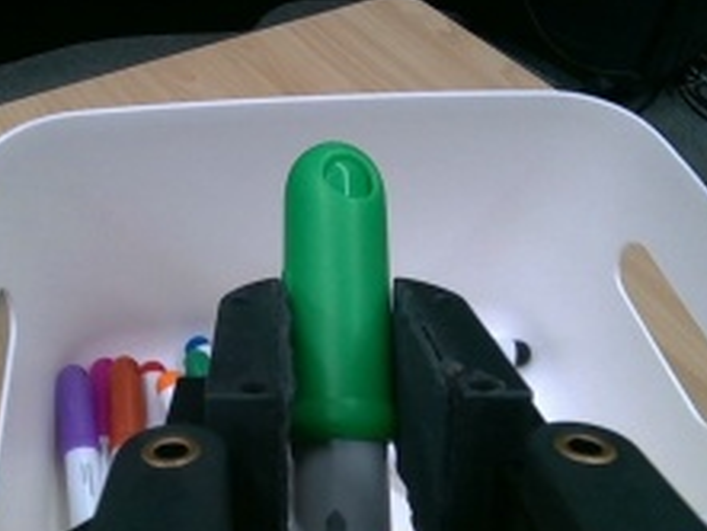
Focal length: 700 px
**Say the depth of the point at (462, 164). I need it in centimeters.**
31.4

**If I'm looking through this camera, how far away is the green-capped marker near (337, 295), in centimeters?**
10.3

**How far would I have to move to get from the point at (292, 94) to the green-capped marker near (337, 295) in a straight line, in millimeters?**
456

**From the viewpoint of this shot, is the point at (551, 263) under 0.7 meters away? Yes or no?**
Yes.

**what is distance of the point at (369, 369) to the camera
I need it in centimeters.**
9.6

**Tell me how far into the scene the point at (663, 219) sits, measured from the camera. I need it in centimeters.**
28.1

